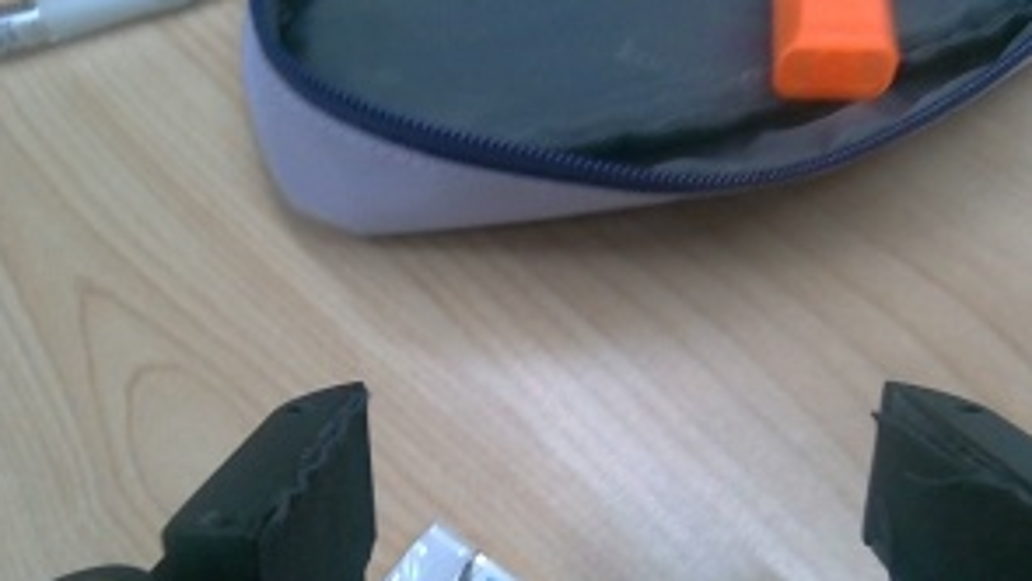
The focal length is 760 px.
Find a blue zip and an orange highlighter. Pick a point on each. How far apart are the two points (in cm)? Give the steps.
Blue zip: pixel (491, 152), depth: about 13.7 cm
Orange highlighter: pixel (837, 57), depth: about 15.4 cm
Gap in the image plane: about 7.3 cm
Depth gap = 15.4 - 13.7 = 1.7 cm
Distance = sqrt(gap in the image plane^2 + depth gap^2) = sqrt(7.3^2 + 1.7^2) = 7.5 cm
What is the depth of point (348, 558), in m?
0.09
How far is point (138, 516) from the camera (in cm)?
14.4
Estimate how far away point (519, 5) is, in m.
0.20
